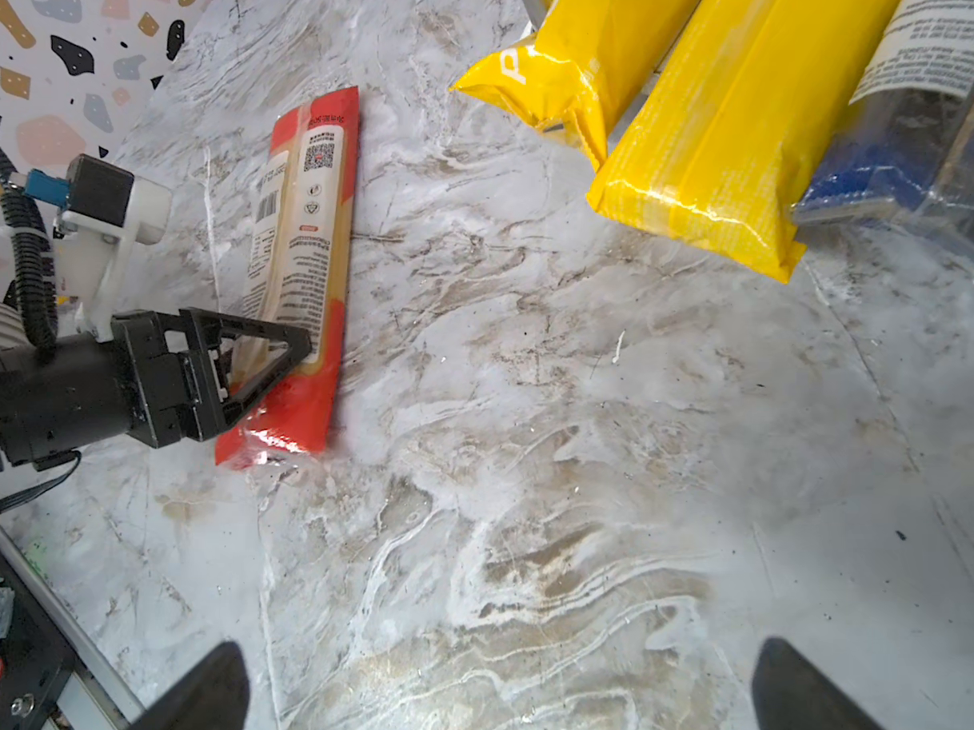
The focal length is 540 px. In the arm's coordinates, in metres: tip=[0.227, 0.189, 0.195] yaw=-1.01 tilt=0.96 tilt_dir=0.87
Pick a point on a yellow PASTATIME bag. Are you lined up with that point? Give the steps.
Yellow PASTATIME bag: pixel (708, 171)
Going straight down, the gripper lands at: (649, 638)
Offset right in the picture: about 0.055 m
Offset up in the picture: about 0.159 m
Picture right, in the arm's axes = (cos(yaw), sin(yaw)) = (cos(-1.01), sin(-1.01)) = (0.532, -0.847)
Picture up, in the arm's axes = (-sin(yaw), cos(yaw)) = (0.847, 0.532)
Move = offset right * picture right + offset up * picture up = 0.055 * (0.532, -0.847) + 0.159 * (0.847, 0.532) = (0.164, 0.038) m
Target = tip + move = (0.227, 0.189) + (0.164, 0.038) = (0.391, 0.227) m
Length of the move = sqrt(0.164^2 + 0.038^2) = 0.168 m
Lined up (within 0.02 m)? 0.168 >= 0.02, so no
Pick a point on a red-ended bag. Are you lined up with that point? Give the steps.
Red-ended bag: pixel (297, 268)
Going straight down, the gripper lands at: (649, 638)
Offset right in the picture: about -0.219 m
Offset up in the picture: about 0.226 m
Picture right, in the arm's axes = (cos(yaw), sin(yaw)) = (cos(-1.01), sin(-1.01)) = (0.532, -0.847)
Picture up, in the arm's axes = (-sin(yaw), cos(yaw)) = (0.847, 0.532)
Move = offset right * picture right + offset up * picture up = -0.219 * (0.532, -0.847) + 0.226 * (0.847, 0.532) = (0.075, 0.306) m
Target = tip + move = (0.227, 0.189) + (0.075, 0.306) = (0.302, 0.495) m
Length of the move = sqrt(0.075^2 + 0.306^2) = 0.315 m
Lined up (within 0.02 m)? 0.315 >= 0.02, so no
